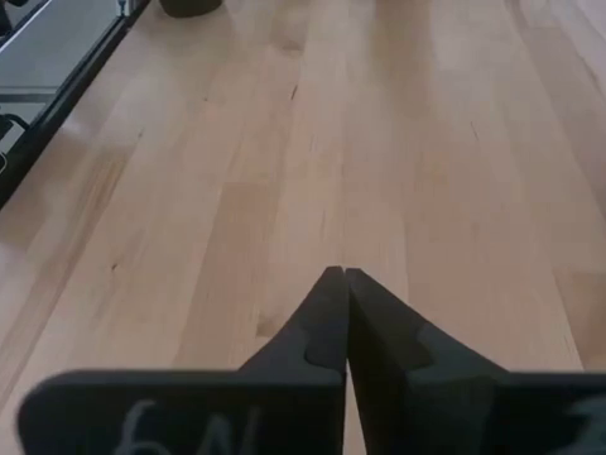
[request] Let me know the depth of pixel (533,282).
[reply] 0.266 m
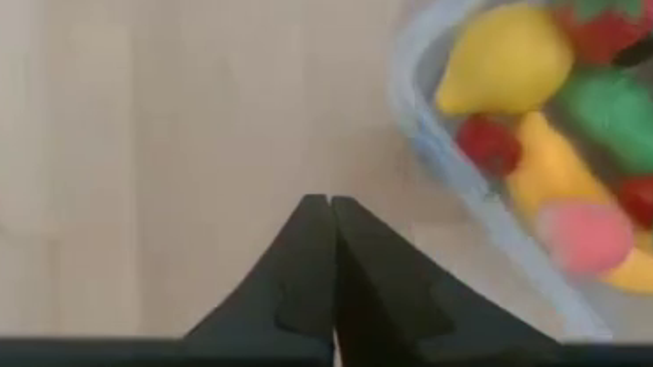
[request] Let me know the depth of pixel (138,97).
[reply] 0.291 m
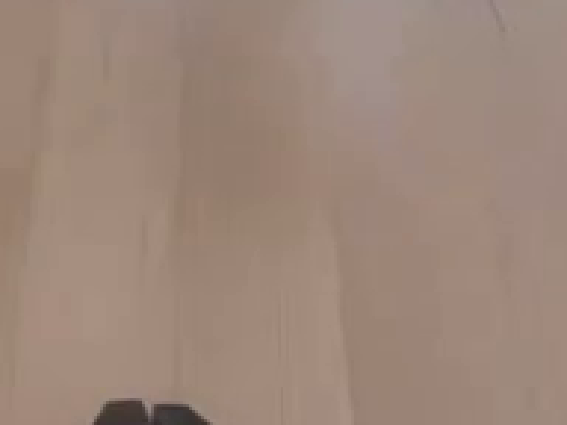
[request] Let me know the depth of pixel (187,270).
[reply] 0.300 m
